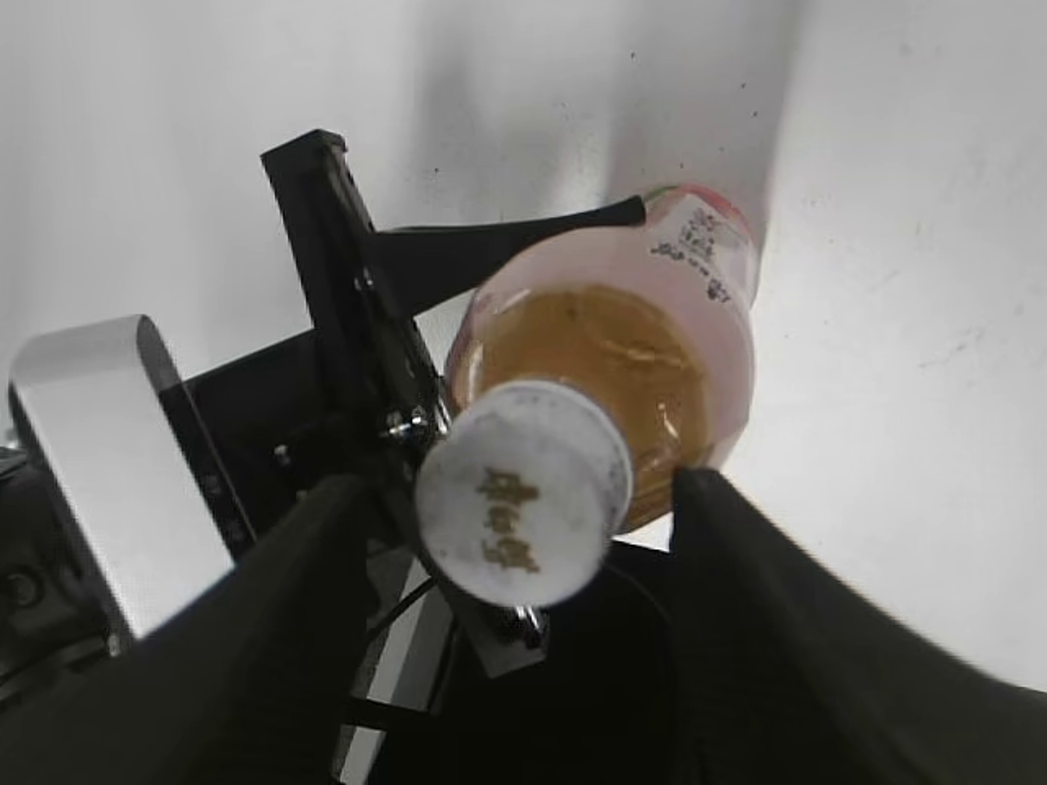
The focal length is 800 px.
On screen, is the bottle positioned down or up compared with the white cap at (525, 491)?
Up
is the white cap at (525, 491) too wide for a gripper opening of 1 centimeter?
Yes
